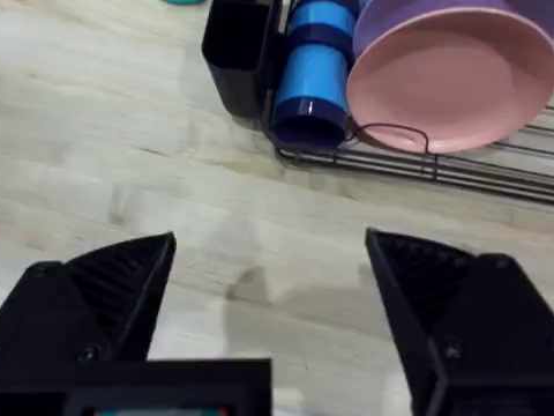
Query: Can you tell how far the pink plate located at [454, 75] is from the camera?
Result: ~38.9 cm
Query: Can you tell how far the spot at pixel [278, 262] is from the camera?
Result: ~45.1 cm
Query: Can you tell how far the spot at pixel [514, 113] is from the camera?
Result: ~40.6 cm
Query: Can you tell how far the spot at pixel [344, 264] is from the camera?
Result: ~45.3 cm
Query: Can you tell how far the spot at pixel [327, 267] is from the camera?
Result: ~45.2 cm
Query: Can you tell how far the spot at pixel [511, 217] is from the camera?
Result: ~46.9 cm
